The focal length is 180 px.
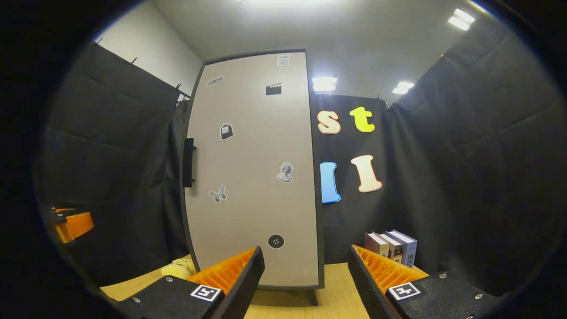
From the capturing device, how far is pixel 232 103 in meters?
0.47

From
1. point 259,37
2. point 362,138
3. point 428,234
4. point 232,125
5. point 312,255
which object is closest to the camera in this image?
point 312,255

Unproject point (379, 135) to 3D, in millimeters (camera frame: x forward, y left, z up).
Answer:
(1182, -718, 212)

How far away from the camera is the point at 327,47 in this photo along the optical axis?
197.6cm

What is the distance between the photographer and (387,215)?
899 millimetres

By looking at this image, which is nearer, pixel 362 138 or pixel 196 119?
pixel 196 119

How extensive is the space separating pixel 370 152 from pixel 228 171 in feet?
3.64

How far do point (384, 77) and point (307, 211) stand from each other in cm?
325.1

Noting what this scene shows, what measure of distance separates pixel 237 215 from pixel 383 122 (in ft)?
4.02

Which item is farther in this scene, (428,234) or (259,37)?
(259,37)

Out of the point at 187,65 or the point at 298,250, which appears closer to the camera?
the point at 298,250

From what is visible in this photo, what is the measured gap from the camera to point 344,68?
241.2cm

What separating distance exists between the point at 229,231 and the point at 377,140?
1.21 meters

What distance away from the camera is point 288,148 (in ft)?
1.38

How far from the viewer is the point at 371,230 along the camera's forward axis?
3.206 feet

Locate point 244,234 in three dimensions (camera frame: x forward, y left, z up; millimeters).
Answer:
(400, 102, -210)

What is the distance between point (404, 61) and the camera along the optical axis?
1.92 meters

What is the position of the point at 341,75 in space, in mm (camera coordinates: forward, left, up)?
(2568, -918, 1641)

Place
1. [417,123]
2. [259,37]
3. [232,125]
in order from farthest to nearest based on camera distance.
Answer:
[259,37] > [417,123] > [232,125]

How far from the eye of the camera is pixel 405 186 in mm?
793

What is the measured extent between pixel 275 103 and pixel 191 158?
0.27 m

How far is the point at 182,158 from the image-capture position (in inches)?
16.64

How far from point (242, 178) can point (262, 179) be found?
0.05m
